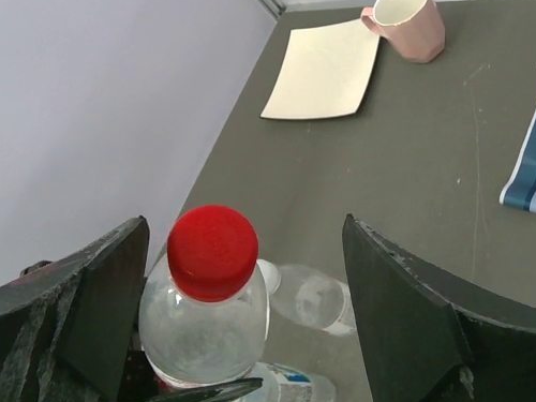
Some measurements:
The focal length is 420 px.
If I want to set a napkin beside the white-capped bottle seen at (x=293, y=396) on the side away from the red cap seen at (x=211, y=240), which side of the white-capped bottle seen at (x=293, y=396) is that in the image, right or left?
[1] right
[2] left

1

Assuming identical actual sizes, which would cover more pixels: the red cap seen at (x=211, y=240) or the white-capped bottle seen at (x=293, y=396)?
[1] the white-capped bottle
[2] the red cap

2

If a portrait-mode effect kept the foreground crisp and blurred the background, which of the red cap seen at (x=211, y=240) or the white-capped bottle seen at (x=293, y=396) would end up sharper?
[1] the white-capped bottle
[2] the red cap

2

From the camera's view, can you rule out the white-capped bottle seen at (x=293, y=396) being to the right of the red cap seen at (x=211, y=240)?
[1] no
[2] yes

1

